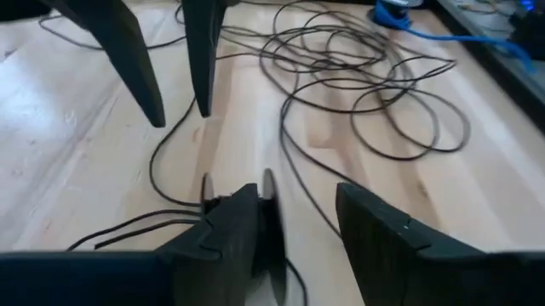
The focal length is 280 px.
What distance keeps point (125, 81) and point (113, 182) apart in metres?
0.098

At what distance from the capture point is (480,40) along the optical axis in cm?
33.5

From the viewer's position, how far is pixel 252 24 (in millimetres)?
371

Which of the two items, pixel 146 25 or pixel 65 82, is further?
pixel 146 25

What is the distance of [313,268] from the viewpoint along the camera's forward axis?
0.539 ft

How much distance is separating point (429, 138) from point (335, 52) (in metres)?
0.155

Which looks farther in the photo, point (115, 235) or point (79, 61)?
point (79, 61)

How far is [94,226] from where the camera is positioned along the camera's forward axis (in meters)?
0.172

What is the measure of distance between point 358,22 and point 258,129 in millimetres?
268

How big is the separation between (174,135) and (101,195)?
0.231 feet

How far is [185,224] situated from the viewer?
0.178 meters

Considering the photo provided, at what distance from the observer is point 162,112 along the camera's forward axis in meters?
0.136

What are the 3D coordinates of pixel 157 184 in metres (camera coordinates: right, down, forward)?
(-0.082, 0.025, 0.196)

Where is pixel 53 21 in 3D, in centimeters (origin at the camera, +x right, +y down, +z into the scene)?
(-27.5, -16.2, 34.1)

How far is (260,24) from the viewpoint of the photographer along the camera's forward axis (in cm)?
37.2

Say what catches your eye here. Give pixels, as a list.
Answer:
- cords (358, 85)

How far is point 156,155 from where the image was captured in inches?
8.42

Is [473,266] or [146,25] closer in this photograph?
[473,266]
